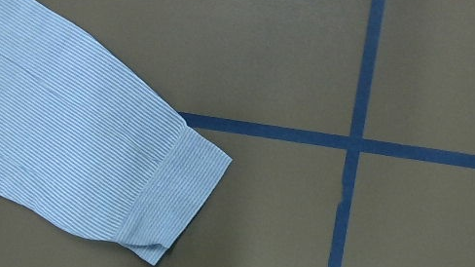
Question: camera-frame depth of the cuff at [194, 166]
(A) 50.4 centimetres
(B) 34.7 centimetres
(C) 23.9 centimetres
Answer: (B) 34.7 centimetres

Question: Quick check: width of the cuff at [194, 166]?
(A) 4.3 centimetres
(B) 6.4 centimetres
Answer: (A) 4.3 centimetres

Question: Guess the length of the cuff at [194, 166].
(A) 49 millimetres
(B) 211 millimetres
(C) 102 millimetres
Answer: (C) 102 millimetres

